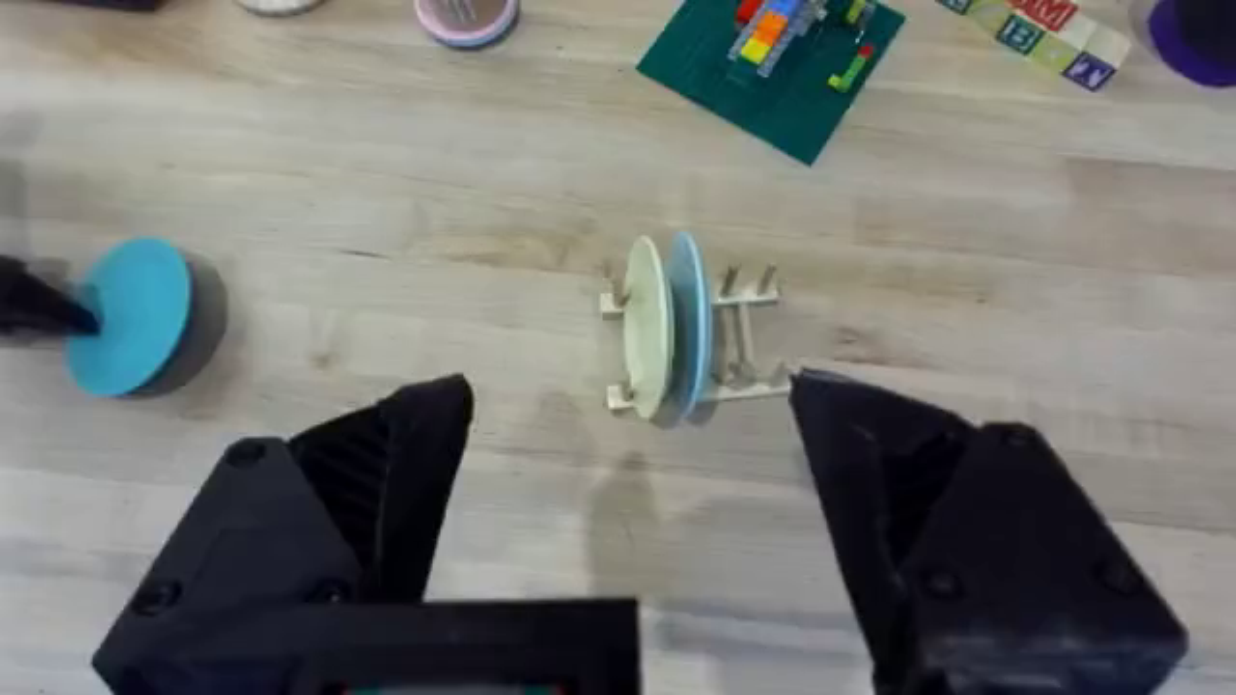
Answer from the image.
How long is the light blue plate at (136, 290), measured along its longest visible side, in millimeters?

114

